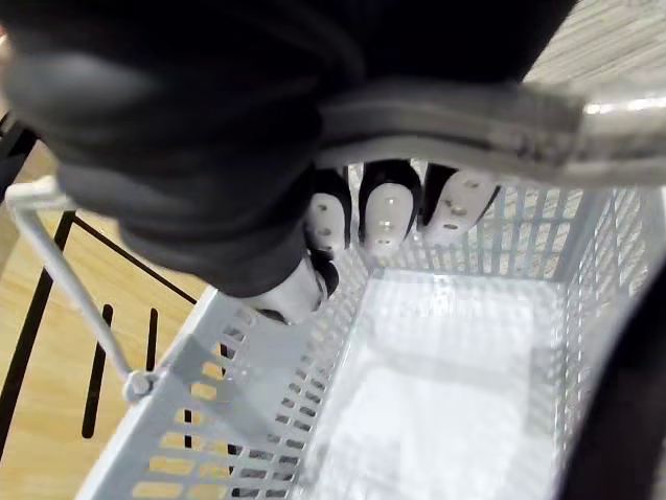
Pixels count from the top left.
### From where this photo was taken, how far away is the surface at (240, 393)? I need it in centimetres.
21.2

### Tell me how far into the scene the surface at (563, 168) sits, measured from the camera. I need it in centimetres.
6.0

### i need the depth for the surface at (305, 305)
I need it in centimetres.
9.9

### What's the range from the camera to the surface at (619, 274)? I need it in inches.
6.8

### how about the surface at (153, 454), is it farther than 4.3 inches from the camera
yes

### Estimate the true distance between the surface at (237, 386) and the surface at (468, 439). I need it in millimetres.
199

